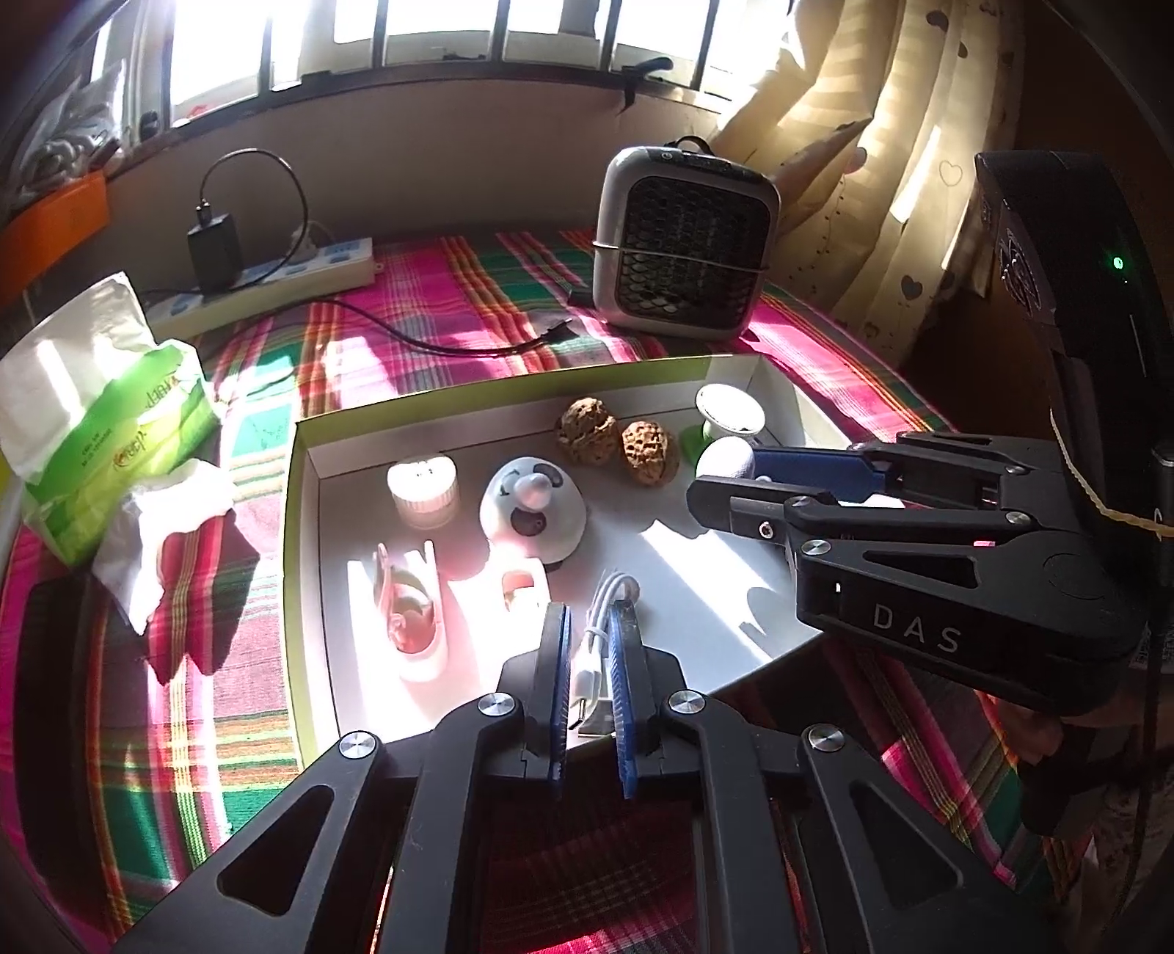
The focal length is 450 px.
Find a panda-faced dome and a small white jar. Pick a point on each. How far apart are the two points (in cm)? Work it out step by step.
Panda-faced dome: at (533, 503), depth ≈ 16.3 cm
Small white jar: at (424, 490), depth ≈ 16.2 cm
Gap in the image plane ≈ 4.2 cm
Depth gap = 16.3 − 16.2 = 0.1 cm
Total distance = √(gap in the image plane² + depth gap²) = √(4.2² + 0.1²) = 4.2 cm
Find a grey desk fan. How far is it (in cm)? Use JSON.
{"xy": [687, 243], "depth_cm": 24.7}
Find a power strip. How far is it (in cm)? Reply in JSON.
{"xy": [272, 283], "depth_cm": 28.2}
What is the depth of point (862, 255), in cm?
56.7
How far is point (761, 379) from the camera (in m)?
0.238
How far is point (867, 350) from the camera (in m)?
0.376
